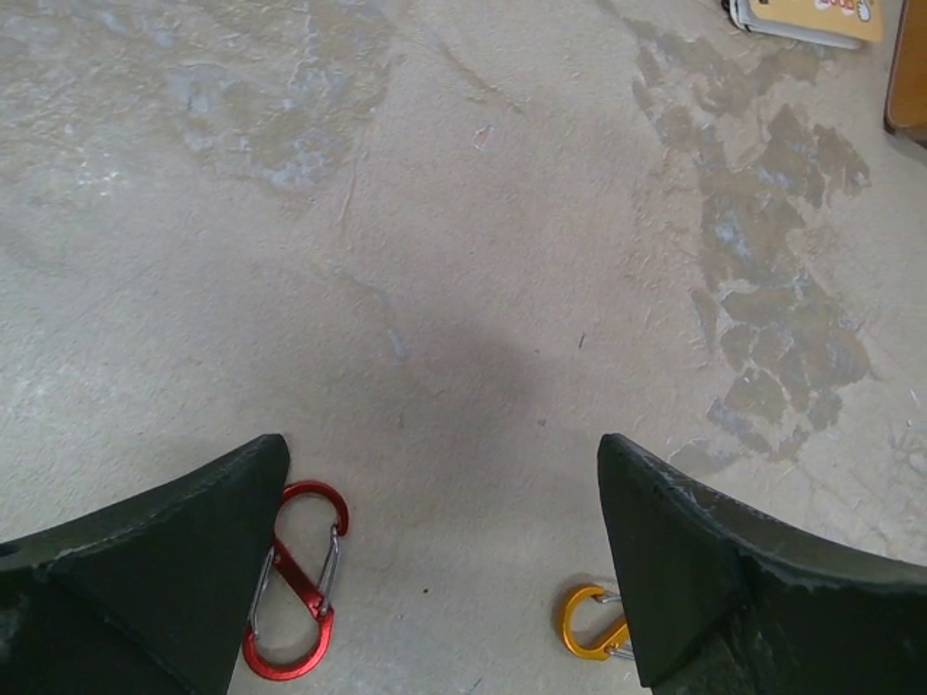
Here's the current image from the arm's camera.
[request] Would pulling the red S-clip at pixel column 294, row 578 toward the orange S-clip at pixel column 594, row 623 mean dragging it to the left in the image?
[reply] no
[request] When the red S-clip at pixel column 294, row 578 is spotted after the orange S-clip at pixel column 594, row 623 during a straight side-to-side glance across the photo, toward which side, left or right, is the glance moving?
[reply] left
